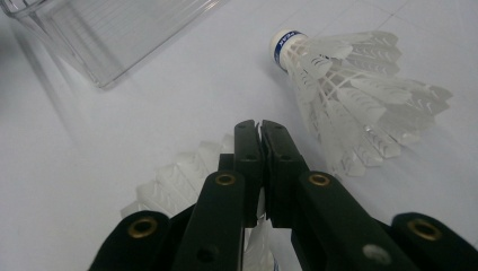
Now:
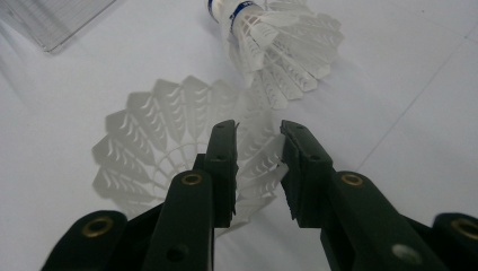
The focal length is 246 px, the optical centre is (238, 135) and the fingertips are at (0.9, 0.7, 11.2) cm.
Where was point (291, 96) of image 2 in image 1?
[369, 162]
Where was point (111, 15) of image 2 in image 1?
[165, 51]
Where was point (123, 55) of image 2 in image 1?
[177, 96]
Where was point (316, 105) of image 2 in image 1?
[398, 174]
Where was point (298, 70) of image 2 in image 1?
[377, 131]
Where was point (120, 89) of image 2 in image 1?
[172, 135]
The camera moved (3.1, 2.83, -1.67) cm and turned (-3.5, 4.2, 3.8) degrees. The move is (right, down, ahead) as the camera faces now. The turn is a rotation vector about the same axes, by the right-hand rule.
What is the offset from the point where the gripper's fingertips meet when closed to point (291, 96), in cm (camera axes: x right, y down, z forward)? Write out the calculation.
Same point in image 1: (369, 162)
Lens distortion: small
Without the rotation = (369, 162) rotated by (3.5, -4.2, -3.8) degrees = (347, 138)
Disparity in x = 347 - 291 = 56 px
Pixels from centre = 347 - 238 = 109 px
Depth = (focal length * move right - pixels from centre * move ahead) / disparity = (246 * 3.1 - 109 * (-1.67)) / 56 = (762.6 - (-182.03)) / 56 = 944.63 / 56 = 16.9 cm
Right of the camera = (x - centre x) * depth / focal length = (291 - 238) * 16.9 / 246 = 3.6 cm
Down from the camera = (y - centre y) * depth / focal length = (96 - 135) * 16.9 / 246 = -2.7 cm
From the fingertips = (right, down, depth) - fingertips = (3.6, -2.7, 16.9) - (0.9, 0.7, 11.2) = (2.7, -3.4, 5.7) cm
Is that point where the fingertips would close? no
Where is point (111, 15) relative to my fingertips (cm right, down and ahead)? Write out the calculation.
Same point in image 1: (165, 51)
Lens distortion: small
Without the rotation = (165, 51) rotated by (3.5, -4.2, -3.8) degrees = (137, 37)
Disparity in x = 137 - 111 = 26 px
Pixels from centre = 137 - 238 = -101 px
Depth = (focal length * move right - pixels from centre * move ahead) / disparity = (246 * 3.1 - (-101) * (-1.67)) / 26 = (762.6 - 168.67) / 26 = 593.93 / 26 = 22.8 cm
Right of the camera ≈ -11.9 cm
Down from the camera ≈ -11.2 cm
From the fingertips = (right, down, depth) - fingertips = (-11.9, -11.2, 22.8) - (0.9, 0.7, 11.2) = (-12.8, -11.9, 11.6) cm
Is that point where the fingertips would close? no
